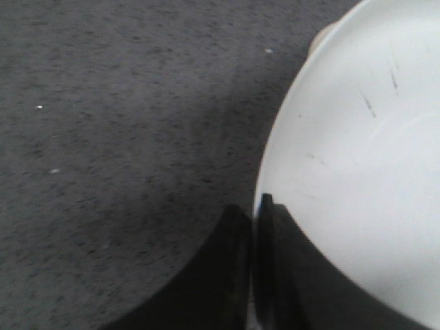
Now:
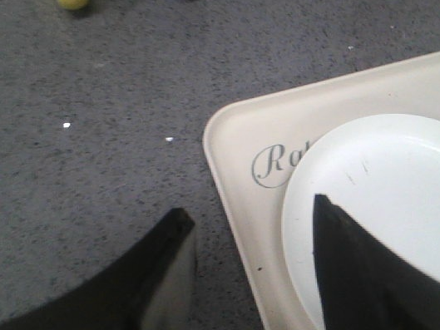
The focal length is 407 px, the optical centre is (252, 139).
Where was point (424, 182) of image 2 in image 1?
out of view
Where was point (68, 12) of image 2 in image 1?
out of view
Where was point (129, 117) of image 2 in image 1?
[224, 22]
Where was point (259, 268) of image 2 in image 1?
hidden
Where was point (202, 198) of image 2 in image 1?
hidden
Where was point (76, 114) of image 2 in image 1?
[170, 11]
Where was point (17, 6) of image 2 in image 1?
out of view
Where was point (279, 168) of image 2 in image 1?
hidden
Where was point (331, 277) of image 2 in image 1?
on the gripper
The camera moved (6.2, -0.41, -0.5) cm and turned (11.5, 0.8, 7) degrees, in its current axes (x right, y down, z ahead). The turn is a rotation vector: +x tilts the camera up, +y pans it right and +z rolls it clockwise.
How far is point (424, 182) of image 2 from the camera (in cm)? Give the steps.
Match in image 1: out of view, so can't triangulate
Depth by eye ≈ 29.9 cm
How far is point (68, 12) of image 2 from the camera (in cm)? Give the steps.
Match in image 1: out of view, so can't triangulate
Depth by eye ≈ 35.2 cm
